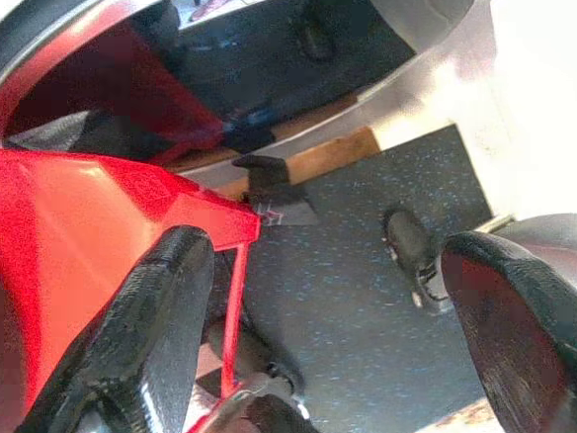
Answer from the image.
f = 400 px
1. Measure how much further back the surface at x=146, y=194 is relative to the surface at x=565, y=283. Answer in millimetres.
195 mm
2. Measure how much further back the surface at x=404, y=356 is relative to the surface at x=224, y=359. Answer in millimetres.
168 mm
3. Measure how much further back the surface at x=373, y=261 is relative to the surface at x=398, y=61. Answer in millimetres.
176 mm
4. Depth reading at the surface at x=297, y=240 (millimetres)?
693 mm
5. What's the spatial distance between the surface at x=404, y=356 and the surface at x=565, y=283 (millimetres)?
697 mm
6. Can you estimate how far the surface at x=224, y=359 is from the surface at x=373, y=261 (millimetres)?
308 mm
